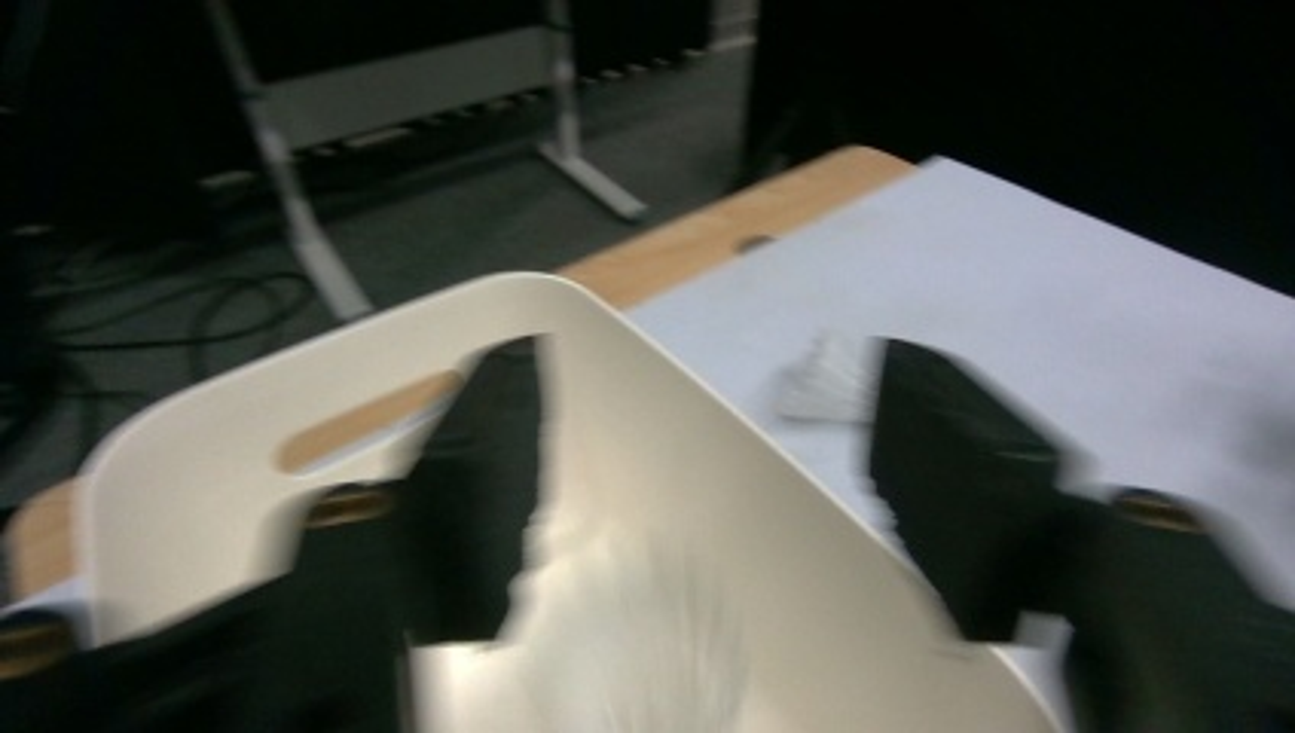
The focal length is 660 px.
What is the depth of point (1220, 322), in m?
0.49
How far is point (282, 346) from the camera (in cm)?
143.9
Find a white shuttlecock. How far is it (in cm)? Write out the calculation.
Location: (829, 383)
Edges: (824, 418), (830, 333)
Span in pixels = √((830 - 824)² + (418 - 333)²) = 85 px
Real span ≈ 5.1 cm
Depth = focal length · real span / span in pixels = 660 · 5.1 / 85 = 39.6 cm
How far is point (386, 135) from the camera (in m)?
2.16
